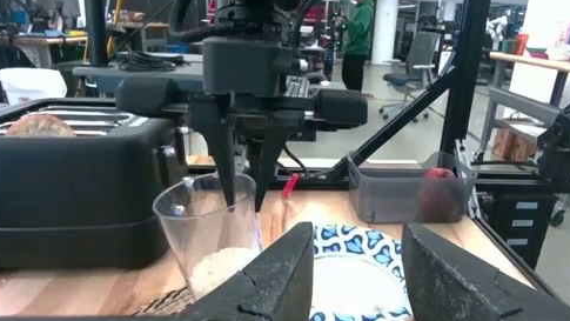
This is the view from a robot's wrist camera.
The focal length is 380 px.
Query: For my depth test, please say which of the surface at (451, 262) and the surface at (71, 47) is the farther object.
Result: the surface at (71, 47)
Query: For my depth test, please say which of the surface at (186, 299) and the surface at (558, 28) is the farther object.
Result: the surface at (558, 28)
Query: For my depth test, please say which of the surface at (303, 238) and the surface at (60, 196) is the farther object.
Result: the surface at (60, 196)
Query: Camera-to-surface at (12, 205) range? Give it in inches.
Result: about 17.4 inches
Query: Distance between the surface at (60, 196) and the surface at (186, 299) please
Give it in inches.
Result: about 7.1 inches
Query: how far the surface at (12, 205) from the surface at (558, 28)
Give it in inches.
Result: about 145.0 inches
